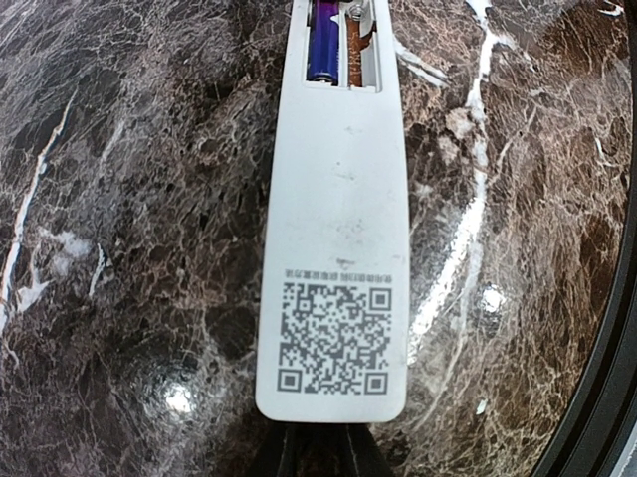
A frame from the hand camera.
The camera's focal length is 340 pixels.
If the fingers spread to 0.49 inches, is the QR sticker too wide for them?
1: Yes 2: No
1
Relative to the photo, should the slim blue cylindrical battery be pushed down or up so it arrives at the QR sticker?
1: up 2: down
2
